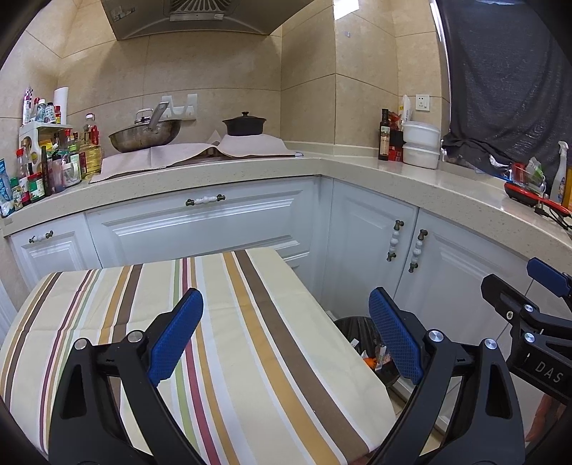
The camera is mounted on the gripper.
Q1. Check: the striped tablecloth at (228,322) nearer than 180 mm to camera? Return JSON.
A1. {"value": false}

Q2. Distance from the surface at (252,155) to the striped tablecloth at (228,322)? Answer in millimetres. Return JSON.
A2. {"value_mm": 514}

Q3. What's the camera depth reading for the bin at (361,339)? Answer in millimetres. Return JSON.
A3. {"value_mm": 619}

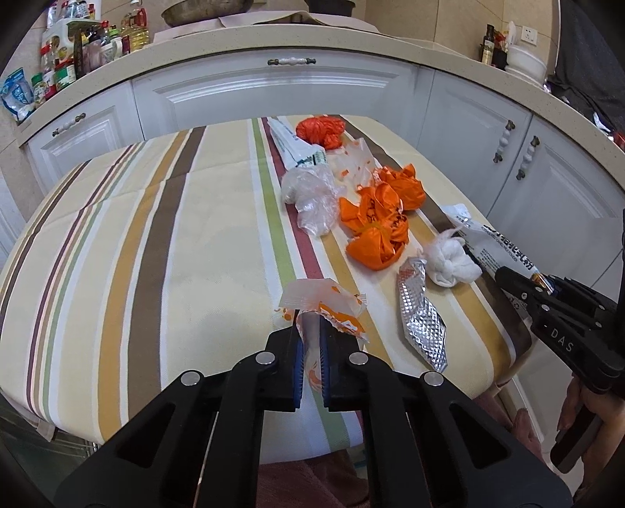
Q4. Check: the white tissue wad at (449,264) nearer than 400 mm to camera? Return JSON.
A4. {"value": true}

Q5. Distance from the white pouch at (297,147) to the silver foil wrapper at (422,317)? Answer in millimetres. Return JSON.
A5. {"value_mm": 242}

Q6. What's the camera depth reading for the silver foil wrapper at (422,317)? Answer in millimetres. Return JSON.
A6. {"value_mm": 145}

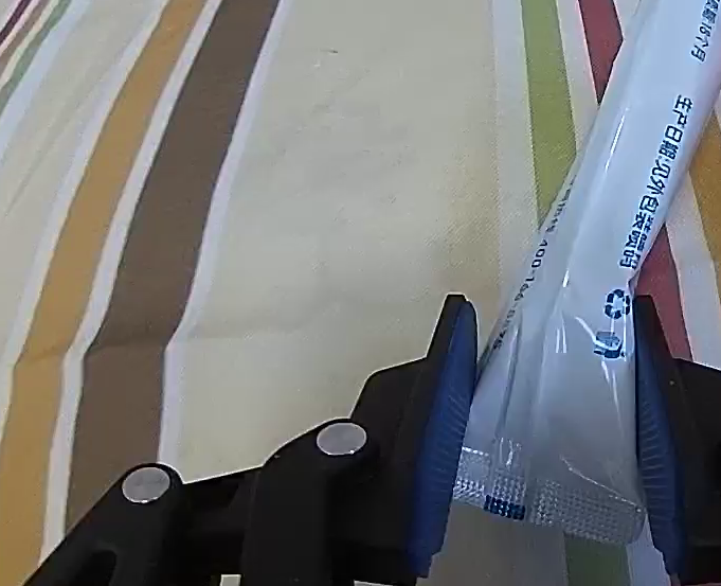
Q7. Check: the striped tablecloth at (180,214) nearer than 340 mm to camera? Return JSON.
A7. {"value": true}

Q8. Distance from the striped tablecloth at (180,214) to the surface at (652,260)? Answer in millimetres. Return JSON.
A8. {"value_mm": 138}

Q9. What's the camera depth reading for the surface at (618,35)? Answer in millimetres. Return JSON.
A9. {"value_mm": 184}

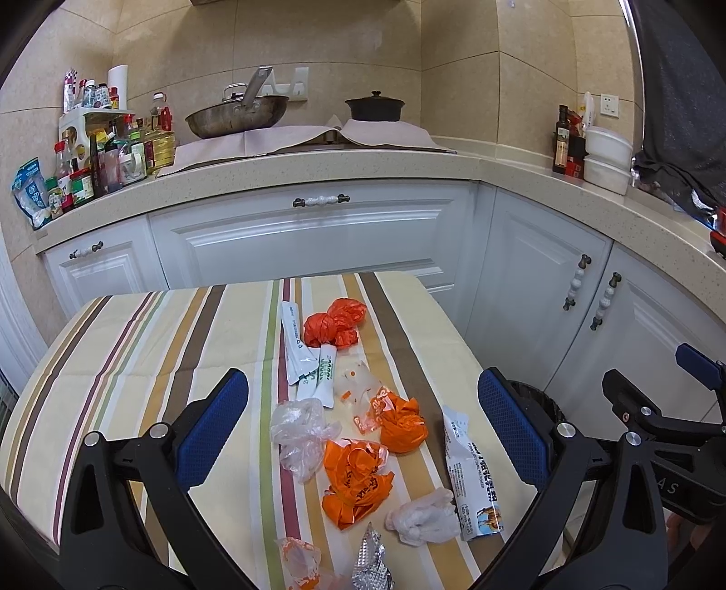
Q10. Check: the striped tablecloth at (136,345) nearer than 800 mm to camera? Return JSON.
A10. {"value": true}

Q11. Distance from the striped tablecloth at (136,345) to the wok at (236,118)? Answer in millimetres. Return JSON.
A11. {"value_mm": 581}

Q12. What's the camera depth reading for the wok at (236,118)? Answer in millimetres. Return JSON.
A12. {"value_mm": 564}

